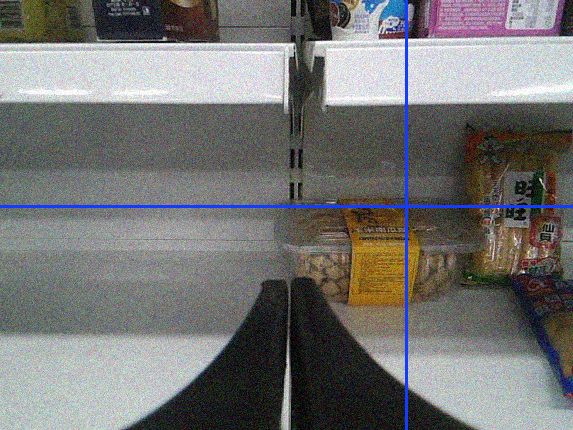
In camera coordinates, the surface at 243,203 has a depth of 25 inches.
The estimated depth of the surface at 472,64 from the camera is 8 inches.
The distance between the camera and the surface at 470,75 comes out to 8 inches.
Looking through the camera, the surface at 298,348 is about 4 inches away.
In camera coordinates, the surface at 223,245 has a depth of 26 inches.
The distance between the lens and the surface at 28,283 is 23 inches.
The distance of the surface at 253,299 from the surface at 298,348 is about 18 inches.
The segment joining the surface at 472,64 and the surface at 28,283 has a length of 23 inches.
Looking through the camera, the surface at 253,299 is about 21 inches away.
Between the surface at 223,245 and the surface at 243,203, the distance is 3 inches.
